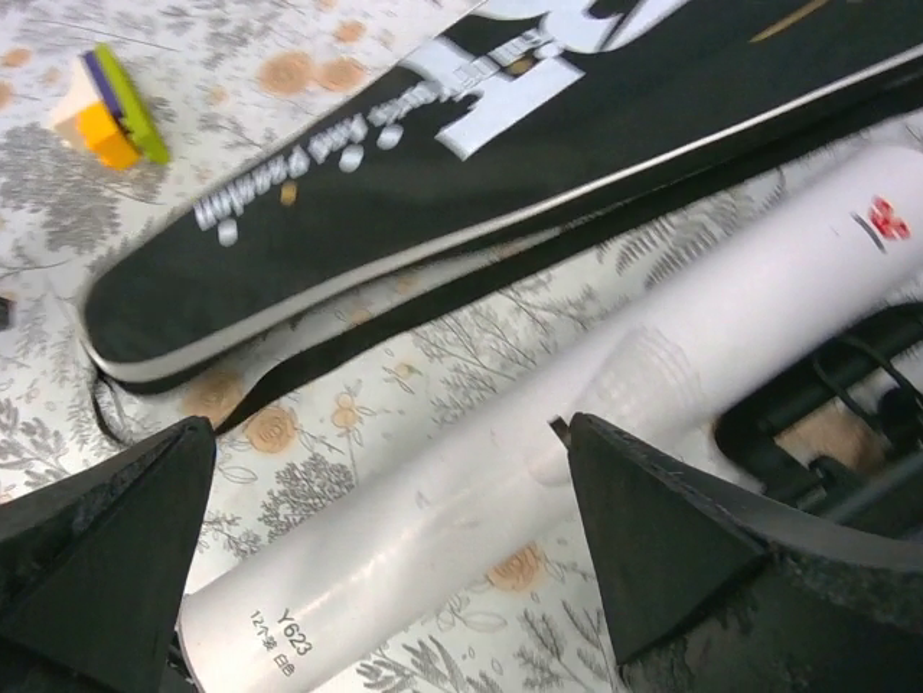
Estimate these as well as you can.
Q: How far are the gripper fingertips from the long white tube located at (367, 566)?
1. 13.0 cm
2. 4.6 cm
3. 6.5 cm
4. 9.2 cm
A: 1.
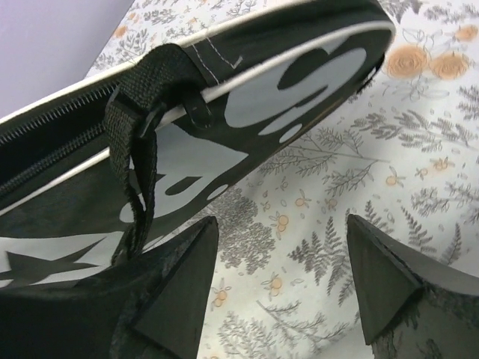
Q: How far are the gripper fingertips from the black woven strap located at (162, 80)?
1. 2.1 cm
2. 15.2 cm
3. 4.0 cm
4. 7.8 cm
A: 4.
